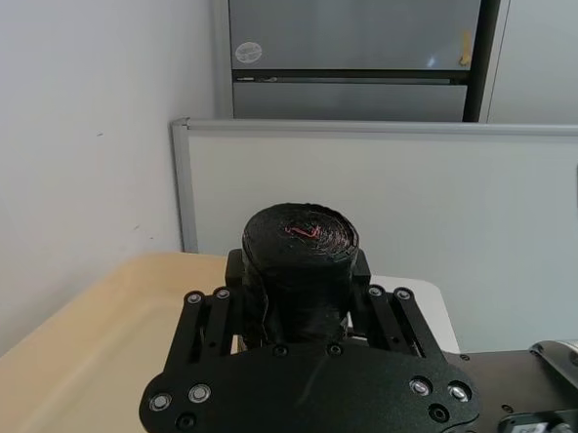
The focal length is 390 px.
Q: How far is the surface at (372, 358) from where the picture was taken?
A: 131 millimetres
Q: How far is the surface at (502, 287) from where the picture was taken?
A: 826 millimetres
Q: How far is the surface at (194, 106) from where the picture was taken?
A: 953 millimetres
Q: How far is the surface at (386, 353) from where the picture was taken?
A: 133 millimetres
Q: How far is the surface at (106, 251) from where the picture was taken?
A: 629 millimetres
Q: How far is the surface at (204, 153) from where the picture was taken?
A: 825 millimetres
